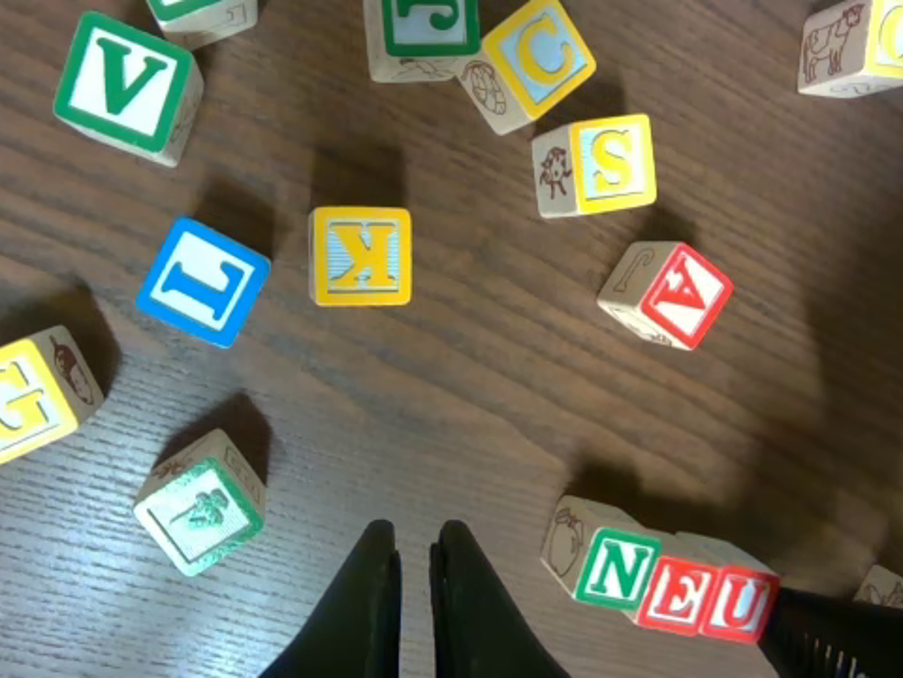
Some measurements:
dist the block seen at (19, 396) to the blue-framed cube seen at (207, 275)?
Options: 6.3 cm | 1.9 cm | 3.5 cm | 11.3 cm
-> 6.3 cm
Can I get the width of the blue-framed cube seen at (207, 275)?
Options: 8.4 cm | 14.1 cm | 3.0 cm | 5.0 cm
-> 3.0 cm
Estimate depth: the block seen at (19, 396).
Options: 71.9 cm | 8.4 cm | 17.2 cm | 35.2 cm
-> 17.2 cm
